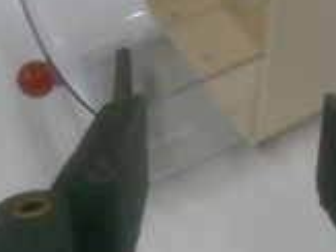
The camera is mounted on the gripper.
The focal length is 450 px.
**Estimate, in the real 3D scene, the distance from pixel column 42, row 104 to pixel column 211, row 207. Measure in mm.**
About 122 millimetres apart.

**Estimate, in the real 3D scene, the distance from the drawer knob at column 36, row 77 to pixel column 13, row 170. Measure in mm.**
About 68 millimetres apart.

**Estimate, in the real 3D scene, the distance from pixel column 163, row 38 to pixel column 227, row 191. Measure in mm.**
About 117 millimetres apart.

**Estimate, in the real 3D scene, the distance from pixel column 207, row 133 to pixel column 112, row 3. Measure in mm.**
About 111 millimetres apart.

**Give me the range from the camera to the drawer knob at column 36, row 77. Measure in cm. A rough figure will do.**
I'd say 21 centimetres.

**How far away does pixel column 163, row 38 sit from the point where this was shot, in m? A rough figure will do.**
The camera is 0.30 metres from pixel column 163, row 38.

